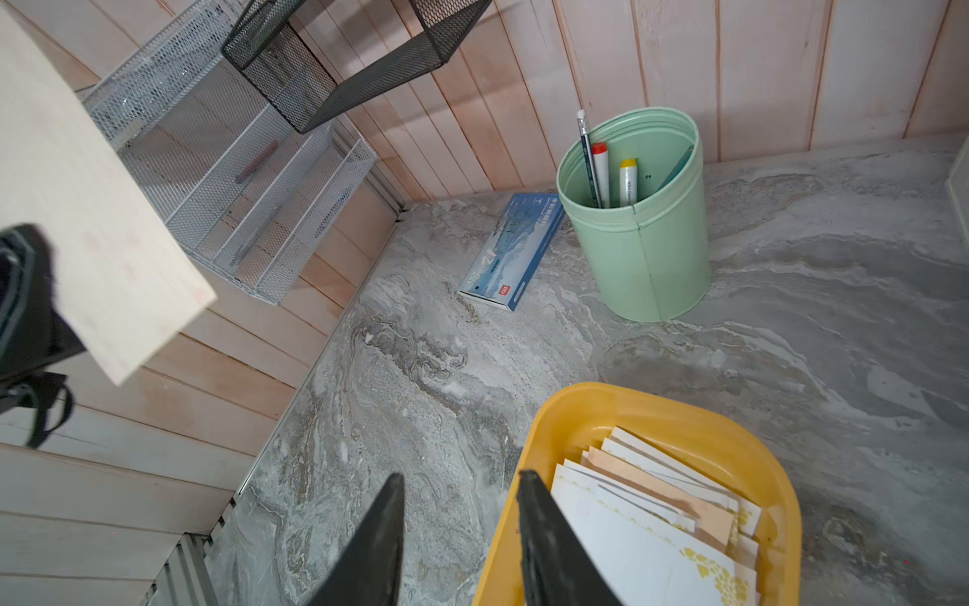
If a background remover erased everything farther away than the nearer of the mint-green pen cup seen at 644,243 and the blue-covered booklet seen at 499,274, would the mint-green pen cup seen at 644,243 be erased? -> no
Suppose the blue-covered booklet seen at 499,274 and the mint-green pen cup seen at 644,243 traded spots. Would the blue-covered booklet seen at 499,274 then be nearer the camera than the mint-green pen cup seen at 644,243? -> yes
